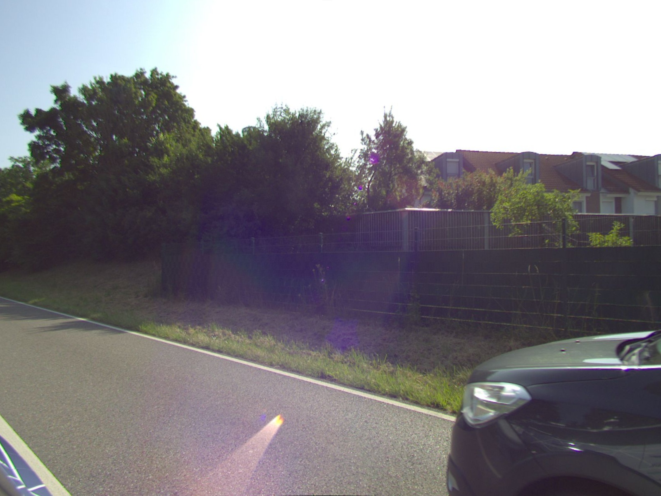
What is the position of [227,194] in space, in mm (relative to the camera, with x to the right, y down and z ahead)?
(-4864, -2478, 19438)

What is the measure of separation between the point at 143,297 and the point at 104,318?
360cm

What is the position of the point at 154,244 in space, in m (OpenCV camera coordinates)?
(-8.95, -0.19, 20.96)

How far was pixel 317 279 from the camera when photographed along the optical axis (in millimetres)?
9273

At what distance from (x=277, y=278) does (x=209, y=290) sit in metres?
3.07

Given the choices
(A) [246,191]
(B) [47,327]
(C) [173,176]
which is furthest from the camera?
(C) [173,176]

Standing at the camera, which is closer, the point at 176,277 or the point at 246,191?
the point at 176,277

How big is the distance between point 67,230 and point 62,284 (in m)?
7.87

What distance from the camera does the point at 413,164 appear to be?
2202 cm

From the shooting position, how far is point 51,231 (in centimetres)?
3001

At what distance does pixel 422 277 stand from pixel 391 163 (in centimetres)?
1292

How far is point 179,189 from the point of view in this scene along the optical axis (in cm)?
1957

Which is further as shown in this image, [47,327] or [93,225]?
[93,225]

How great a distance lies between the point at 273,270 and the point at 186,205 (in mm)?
10338

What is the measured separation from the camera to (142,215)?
19.7m

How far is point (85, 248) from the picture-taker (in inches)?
1082

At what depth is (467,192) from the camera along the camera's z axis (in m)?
18.1

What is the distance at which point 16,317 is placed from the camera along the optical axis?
11.0 m

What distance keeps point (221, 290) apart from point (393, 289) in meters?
5.66

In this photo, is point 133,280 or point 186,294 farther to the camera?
point 133,280

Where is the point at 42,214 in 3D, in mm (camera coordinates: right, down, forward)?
(-21470, -2449, 30683)

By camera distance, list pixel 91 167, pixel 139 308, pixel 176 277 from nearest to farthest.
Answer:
pixel 139 308
pixel 176 277
pixel 91 167

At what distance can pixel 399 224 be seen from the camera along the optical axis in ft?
55.8
